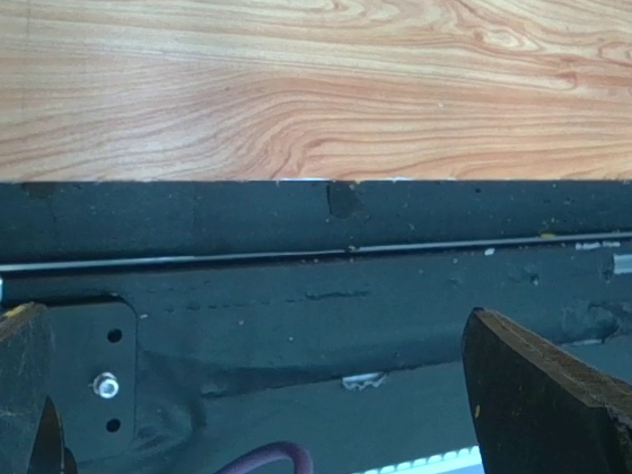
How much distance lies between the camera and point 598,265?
1.520 ft

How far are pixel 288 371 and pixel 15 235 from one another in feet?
0.470

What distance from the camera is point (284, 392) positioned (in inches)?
14.10

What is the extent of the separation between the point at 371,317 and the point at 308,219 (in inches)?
2.39

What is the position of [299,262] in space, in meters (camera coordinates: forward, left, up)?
(0.352, 0.009, -0.012)

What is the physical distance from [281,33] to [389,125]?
75 millimetres

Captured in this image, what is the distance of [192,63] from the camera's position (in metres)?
0.305

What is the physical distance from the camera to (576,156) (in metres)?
0.436

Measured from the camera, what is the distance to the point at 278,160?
0.335 metres

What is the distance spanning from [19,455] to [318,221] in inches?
9.95

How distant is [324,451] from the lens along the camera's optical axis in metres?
0.378

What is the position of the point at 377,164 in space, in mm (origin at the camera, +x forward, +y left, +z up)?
(362, -29, 36)

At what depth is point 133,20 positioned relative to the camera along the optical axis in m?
0.288

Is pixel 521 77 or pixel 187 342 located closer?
pixel 187 342

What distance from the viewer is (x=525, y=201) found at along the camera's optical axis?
43.9 cm

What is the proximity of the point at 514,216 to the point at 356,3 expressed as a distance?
168 millimetres

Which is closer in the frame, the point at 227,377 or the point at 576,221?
the point at 227,377

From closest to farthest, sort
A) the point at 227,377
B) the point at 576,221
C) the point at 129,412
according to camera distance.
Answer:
1. the point at 129,412
2. the point at 227,377
3. the point at 576,221

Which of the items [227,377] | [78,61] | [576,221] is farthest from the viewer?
[576,221]

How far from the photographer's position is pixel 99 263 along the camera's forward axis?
31.5 centimetres

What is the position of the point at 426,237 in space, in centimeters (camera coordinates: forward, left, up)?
(40.8, -5.9, 0.0)

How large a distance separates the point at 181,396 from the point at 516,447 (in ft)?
0.760

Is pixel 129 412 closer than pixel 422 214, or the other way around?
pixel 129 412
